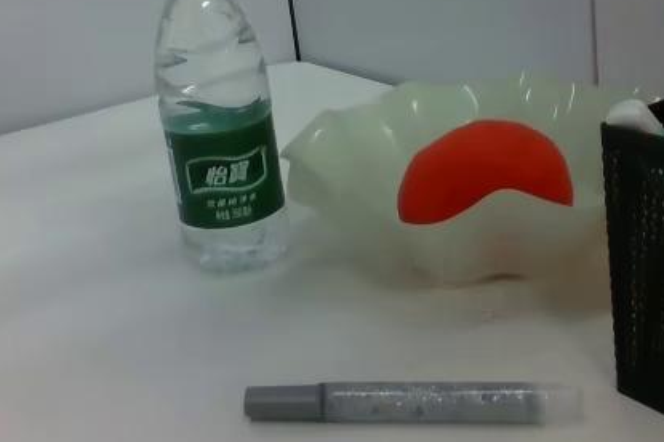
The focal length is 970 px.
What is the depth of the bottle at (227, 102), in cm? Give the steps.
Actual size ~ 5.8 cm
Opposite edges: (160, 112), (269, 96)
Size in the image = sqrt((269 - 160)**2 + (112 - 96)**2) = 110 px
Distance from the camera = focal length * actual size / size in the image = 970 * 5.8 / 110 = 51.1 cm
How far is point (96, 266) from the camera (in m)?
0.558
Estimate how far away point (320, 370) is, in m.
0.421
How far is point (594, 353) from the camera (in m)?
0.411
